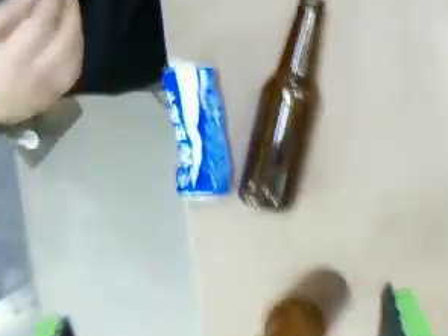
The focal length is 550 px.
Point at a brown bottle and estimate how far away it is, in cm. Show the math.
Position in the image: (289, 95)
Edge pixels: (262, 97), (315, 110)
Size in pixels = √((315 − 262)² + (110 − 97)²) = 55 px
Actual size ≈ 4.8 cm
Distance = focal length × actual size / size in pixels = 550 × 4.8 / 55 = 48.0 cm
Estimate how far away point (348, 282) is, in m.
0.498
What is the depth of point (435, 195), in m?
0.460
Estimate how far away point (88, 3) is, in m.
0.563
